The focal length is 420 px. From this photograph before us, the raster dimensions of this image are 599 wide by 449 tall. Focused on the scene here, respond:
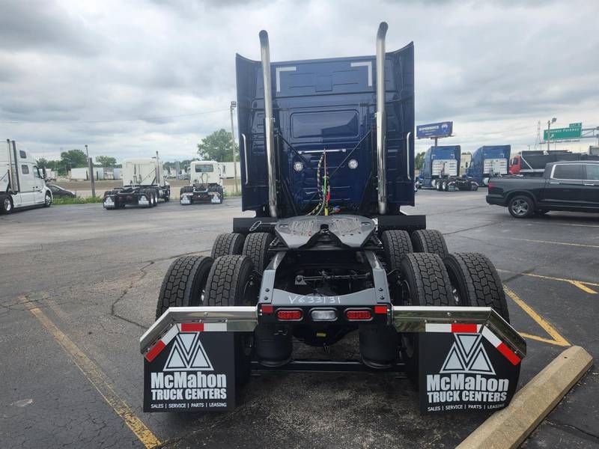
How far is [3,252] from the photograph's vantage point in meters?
9.64

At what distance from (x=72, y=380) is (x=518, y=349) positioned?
3.42 meters

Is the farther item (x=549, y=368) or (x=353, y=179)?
(x=353, y=179)

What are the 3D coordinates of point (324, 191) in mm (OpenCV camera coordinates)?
(315, -410, 5230)

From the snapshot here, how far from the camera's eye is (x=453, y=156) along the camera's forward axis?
32188mm

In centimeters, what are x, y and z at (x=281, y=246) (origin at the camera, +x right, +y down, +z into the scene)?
(-16, 20, 372)

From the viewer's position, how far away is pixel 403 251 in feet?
14.0

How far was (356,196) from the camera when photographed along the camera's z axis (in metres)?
5.64

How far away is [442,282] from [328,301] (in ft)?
2.91

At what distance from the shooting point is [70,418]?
2912 mm

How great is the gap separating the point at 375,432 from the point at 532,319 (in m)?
2.86

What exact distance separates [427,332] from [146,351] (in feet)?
5.88

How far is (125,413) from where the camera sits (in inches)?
117

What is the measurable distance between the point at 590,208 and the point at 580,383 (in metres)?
11.0

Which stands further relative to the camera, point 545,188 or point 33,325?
point 545,188

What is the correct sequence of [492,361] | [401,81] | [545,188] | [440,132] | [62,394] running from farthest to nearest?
[440,132]
[545,188]
[401,81]
[62,394]
[492,361]

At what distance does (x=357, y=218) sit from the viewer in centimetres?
432

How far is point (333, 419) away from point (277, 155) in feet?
11.7

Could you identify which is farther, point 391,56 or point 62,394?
point 391,56

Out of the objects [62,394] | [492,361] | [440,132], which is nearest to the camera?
[492,361]

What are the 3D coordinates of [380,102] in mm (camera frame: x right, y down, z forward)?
(960, -1446, 4914)

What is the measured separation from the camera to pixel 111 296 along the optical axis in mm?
5855

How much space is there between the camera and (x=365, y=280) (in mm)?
3590
